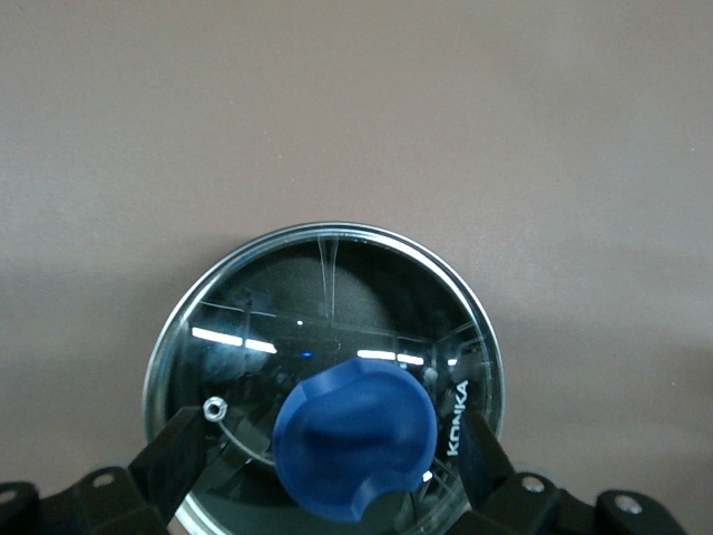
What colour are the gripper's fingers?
The gripper's fingers are black.
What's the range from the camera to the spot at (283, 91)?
around 28 cm
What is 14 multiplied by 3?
It's 42.
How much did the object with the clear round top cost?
Can't tell from the photo.
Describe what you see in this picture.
A clear round glass lid with a metal rim and a blue knob sits on a plain surface, with black gripper fingers on either side of it.
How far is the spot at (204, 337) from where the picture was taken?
around 21 cm
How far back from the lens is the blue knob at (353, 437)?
around 15 cm
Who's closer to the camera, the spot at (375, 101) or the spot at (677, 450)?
the spot at (375, 101)
